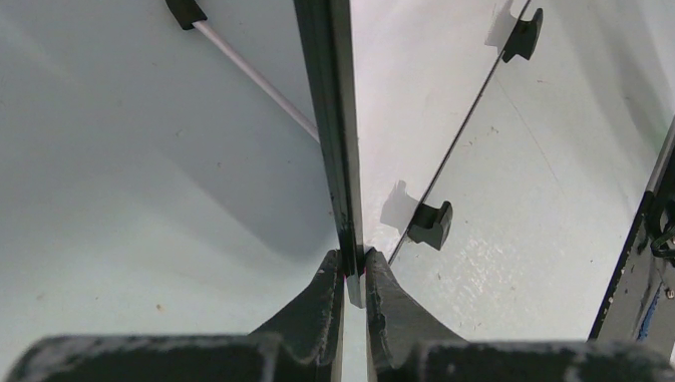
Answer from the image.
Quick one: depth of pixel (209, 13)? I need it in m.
0.191 metres
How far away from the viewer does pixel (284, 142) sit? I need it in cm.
20.5 centimetres
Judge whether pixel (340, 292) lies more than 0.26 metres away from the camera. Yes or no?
no
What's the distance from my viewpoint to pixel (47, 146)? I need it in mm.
156 millimetres
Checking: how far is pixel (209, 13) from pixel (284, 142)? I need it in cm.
6.3 centimetres
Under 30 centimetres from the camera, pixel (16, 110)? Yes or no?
yes
